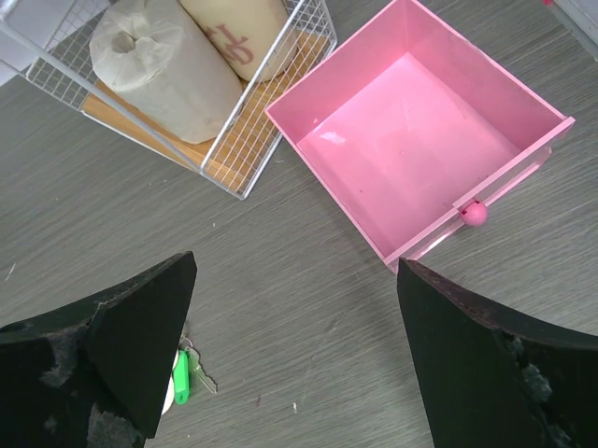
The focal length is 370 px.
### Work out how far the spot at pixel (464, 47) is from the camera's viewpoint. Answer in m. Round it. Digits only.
0.27

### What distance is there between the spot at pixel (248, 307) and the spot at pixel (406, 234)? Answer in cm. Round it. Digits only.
16

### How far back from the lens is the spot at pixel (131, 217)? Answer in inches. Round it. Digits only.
17

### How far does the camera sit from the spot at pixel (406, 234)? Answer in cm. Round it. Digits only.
32

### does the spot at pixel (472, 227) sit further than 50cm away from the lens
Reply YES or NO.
NO

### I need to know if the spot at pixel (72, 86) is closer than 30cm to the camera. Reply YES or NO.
NO

